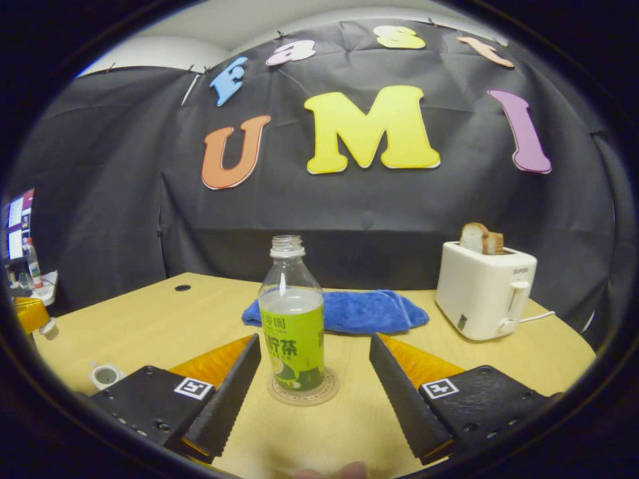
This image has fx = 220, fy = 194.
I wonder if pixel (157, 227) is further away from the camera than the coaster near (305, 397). Yes.
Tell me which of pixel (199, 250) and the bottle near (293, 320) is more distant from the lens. Pixel (199, 250).
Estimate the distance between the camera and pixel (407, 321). 351 millimeters.
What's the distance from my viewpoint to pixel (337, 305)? 439 millimeters.
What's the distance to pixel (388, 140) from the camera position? 485 millimeters.
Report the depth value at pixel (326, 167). 559 millimeters.
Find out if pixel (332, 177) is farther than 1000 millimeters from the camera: No.
